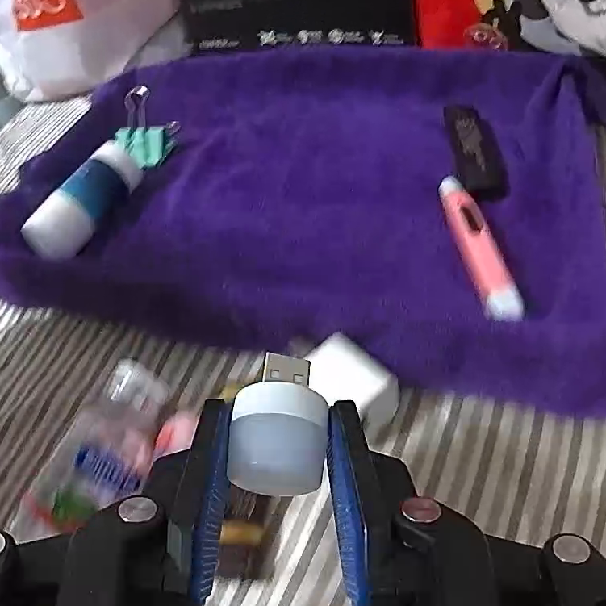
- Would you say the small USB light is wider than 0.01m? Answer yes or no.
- Yes
